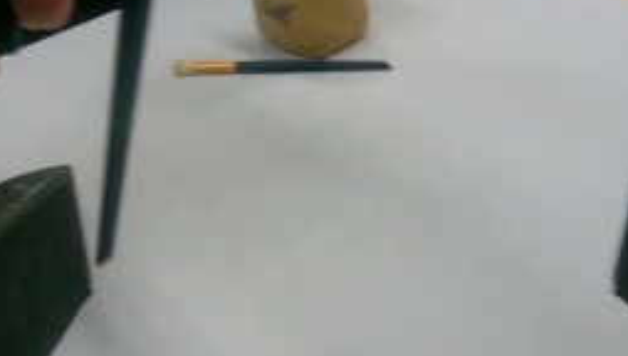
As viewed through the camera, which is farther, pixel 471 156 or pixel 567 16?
pixel 567 16

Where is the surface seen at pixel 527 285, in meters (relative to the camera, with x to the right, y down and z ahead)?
(0.084, 0.042, 0.209)

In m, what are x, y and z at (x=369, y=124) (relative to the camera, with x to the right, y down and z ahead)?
(0.032, -0.030, 0.311)

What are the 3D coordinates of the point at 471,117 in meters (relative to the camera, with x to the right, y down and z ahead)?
(0.088, -0.034, 0.303)

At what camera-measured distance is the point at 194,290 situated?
23.1 centimetres

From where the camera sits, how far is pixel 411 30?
397mm

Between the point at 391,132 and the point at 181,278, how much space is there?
13.9 cm

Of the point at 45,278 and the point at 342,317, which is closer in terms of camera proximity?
the point at 45,278

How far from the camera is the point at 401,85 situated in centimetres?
34.0

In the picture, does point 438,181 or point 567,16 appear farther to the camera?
point 567,16

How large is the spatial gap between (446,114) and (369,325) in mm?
148

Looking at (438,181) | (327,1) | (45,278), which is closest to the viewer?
(45,278)

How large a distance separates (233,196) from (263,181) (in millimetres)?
18

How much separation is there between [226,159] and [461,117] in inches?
5.28

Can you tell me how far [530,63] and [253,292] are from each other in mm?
231

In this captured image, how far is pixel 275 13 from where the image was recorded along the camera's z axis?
375mm

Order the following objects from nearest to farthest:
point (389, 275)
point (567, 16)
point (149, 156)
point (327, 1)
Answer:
1. point (389, 275)
2. point (149, 156)
3. point (327, 1)
4. point (567, 16)

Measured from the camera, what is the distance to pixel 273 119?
0.329 m

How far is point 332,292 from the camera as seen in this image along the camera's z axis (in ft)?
0.722

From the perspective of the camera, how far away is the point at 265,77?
37.2 centimetres

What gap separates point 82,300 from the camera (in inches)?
3.37

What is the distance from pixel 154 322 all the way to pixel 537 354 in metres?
0.149

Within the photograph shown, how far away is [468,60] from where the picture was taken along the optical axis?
351 mm
